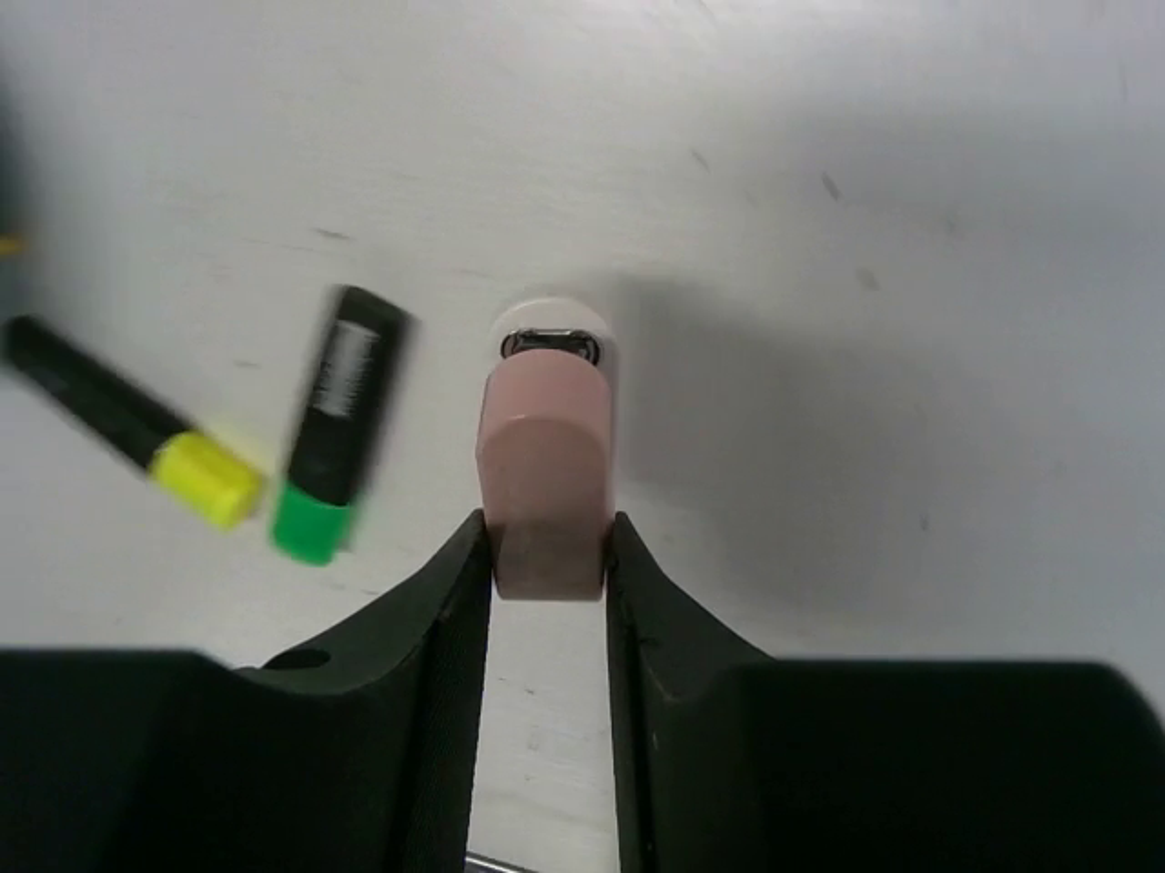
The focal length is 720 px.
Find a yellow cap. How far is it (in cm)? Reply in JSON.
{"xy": [192, 464], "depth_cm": 25.5}
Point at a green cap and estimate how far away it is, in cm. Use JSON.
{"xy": [310, 528], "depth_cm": 25.0}
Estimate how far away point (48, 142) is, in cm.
22.3
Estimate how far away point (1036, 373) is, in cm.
17.8
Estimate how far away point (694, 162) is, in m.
0.18
